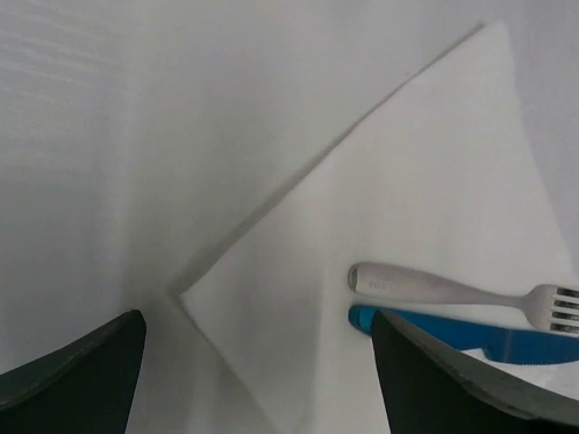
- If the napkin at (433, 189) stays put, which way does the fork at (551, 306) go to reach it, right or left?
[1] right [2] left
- 2
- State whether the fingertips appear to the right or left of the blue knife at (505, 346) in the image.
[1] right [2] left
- 2
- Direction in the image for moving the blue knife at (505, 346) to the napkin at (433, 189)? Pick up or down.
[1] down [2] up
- 2
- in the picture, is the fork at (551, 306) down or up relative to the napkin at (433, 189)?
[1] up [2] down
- 2
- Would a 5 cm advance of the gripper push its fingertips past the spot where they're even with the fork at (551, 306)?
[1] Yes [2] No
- 2
